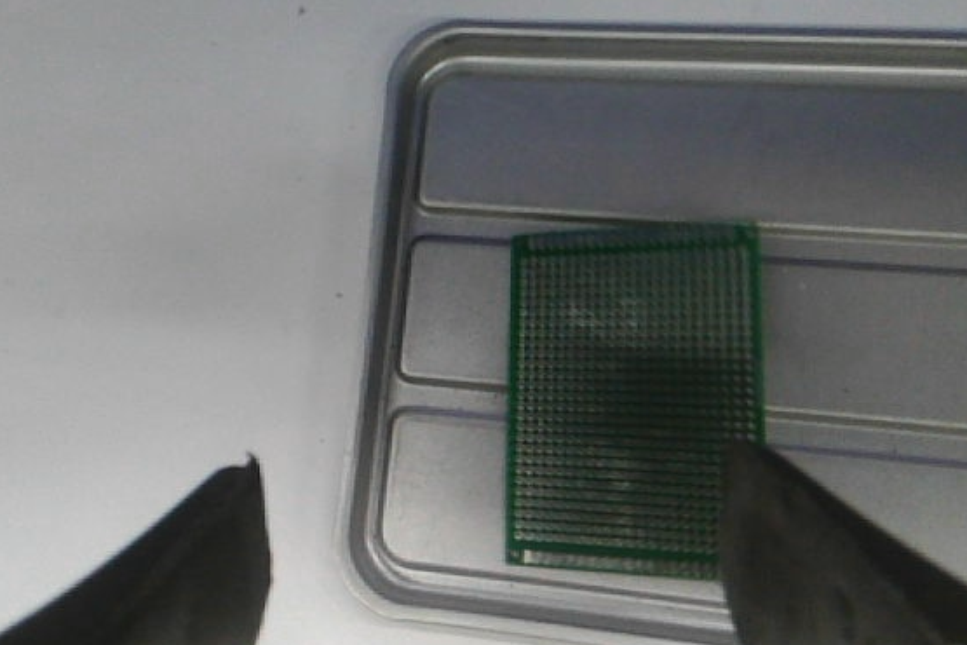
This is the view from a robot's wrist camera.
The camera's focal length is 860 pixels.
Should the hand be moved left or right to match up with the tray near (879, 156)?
right
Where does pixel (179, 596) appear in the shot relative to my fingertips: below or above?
below
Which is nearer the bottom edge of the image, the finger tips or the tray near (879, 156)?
the finger tips
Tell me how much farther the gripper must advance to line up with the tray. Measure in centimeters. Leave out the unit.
11.4
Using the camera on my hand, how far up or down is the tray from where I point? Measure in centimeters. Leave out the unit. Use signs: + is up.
2.6
